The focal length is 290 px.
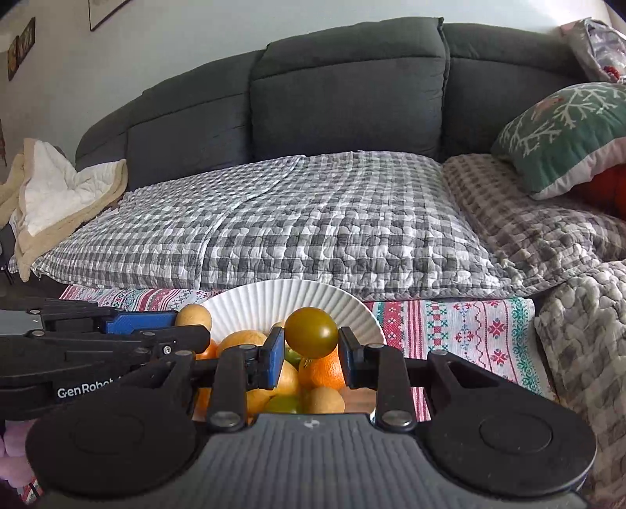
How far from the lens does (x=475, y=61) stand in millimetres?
544

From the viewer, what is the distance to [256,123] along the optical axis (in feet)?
2.693

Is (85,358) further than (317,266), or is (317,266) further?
(317,266)

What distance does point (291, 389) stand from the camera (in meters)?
0.195

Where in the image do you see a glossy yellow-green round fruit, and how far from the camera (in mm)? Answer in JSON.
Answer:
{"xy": [312, 332], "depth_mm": 138}

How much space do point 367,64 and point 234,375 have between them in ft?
2.658

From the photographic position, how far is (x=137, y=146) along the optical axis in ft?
3.113

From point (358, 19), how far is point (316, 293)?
983 mm

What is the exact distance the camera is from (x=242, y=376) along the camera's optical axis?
0.076 m

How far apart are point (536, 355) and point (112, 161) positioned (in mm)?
1429

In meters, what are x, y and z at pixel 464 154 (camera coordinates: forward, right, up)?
(0.639, 0.398, 0.289)

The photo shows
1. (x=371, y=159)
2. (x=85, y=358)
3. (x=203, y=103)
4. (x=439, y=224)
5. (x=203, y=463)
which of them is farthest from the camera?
(x=203, y=103)

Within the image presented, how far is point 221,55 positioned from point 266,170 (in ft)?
2.272

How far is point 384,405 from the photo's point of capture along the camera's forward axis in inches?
2.46

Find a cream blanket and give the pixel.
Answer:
[58, 195]

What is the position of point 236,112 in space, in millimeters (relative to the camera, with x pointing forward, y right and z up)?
(835, -242, 499)

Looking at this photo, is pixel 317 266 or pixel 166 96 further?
pixel 166 96

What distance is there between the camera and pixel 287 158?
2.473ft

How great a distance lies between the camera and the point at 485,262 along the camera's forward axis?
0.905ft
